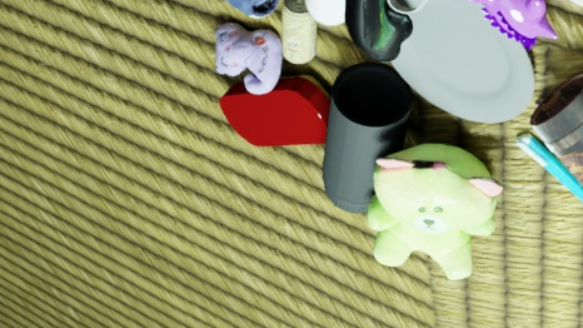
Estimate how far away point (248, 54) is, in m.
1.313
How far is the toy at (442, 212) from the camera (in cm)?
125.5
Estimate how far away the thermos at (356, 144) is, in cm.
128.1
